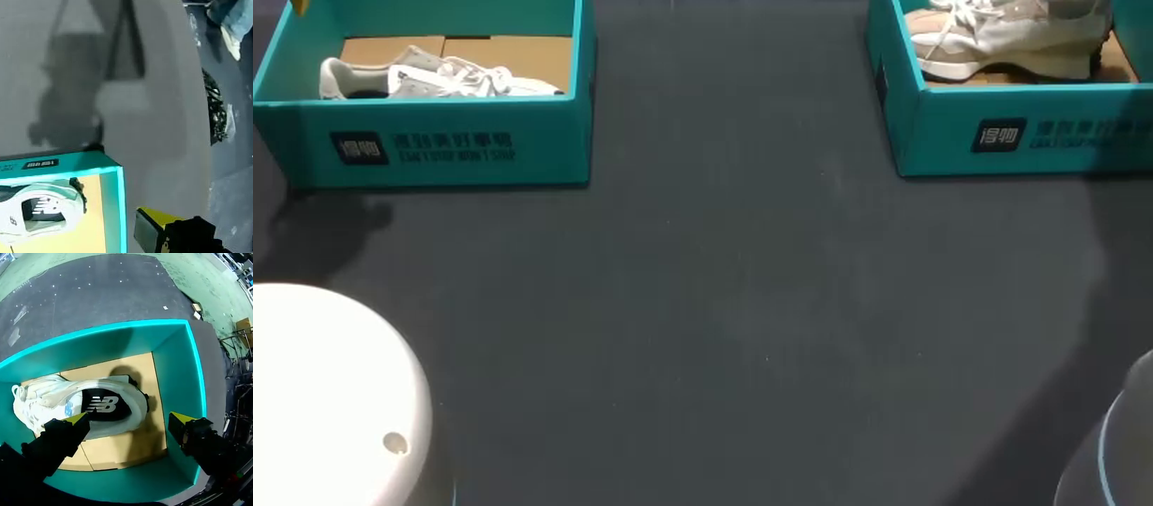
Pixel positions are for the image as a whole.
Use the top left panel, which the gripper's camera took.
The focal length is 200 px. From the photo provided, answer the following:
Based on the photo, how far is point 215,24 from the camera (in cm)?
150.3

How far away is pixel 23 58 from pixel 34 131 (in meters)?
0.147

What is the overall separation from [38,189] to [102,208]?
0.165 m

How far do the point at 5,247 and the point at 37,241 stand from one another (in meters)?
0.080

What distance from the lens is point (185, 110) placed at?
0.443 metres

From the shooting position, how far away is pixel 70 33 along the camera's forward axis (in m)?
0.359

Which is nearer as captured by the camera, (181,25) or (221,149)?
(181,25)

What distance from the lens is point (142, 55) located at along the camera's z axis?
40.8cm

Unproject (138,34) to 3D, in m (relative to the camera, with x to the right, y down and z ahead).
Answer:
(0.035, -0.201, 0.405)

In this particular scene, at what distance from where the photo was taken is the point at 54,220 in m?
0.302

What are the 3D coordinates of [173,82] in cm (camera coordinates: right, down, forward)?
(11.0, -9.9, 43.2)

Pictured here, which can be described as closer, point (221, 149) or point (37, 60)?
point (37, 60)

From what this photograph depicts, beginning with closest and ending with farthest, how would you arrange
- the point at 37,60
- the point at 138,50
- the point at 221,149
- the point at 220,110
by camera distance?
1. the point at 37,60
2. the point at 138,50
3. the point at 220,110
4. the point at 221,149

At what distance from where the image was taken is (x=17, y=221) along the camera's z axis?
0.230 metres

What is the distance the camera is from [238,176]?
5.237 ft

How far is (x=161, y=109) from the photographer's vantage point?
42.3cm

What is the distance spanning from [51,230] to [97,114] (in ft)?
0.740
